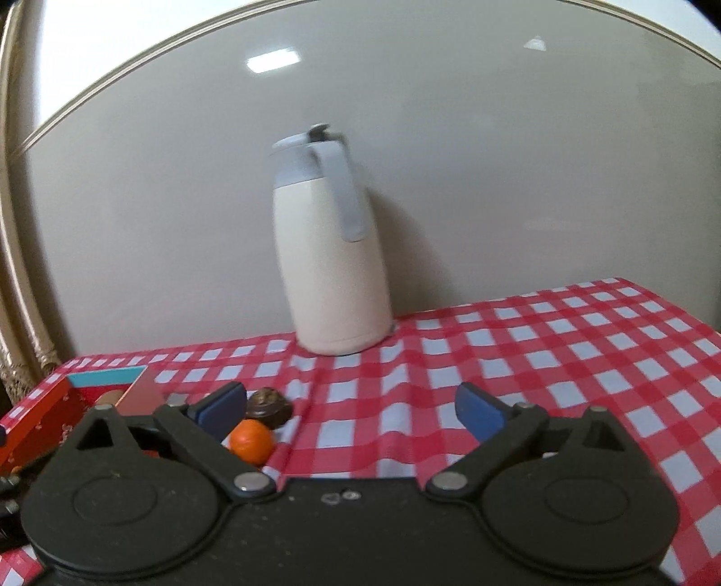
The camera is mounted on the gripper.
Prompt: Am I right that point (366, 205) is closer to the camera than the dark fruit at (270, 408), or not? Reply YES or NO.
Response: NO

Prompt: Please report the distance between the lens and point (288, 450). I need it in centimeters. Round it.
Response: 25 cm

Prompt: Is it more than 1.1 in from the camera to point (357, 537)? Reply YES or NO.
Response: YES

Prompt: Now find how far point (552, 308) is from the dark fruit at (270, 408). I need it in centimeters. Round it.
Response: 37 cm

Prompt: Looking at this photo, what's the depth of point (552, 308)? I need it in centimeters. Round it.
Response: 39 cm

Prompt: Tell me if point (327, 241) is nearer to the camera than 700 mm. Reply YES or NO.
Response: YES

